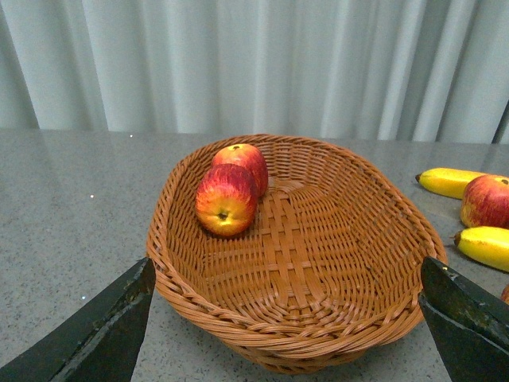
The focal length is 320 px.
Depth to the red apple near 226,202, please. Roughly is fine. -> 312 mm
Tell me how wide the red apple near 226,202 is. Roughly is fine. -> 63 mm
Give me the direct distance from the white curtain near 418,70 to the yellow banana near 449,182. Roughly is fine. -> 291 mm
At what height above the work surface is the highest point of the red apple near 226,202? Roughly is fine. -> 80 mm
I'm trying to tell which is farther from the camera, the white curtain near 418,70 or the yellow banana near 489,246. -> the white curtain
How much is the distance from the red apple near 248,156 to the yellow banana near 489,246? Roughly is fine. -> 268 mm
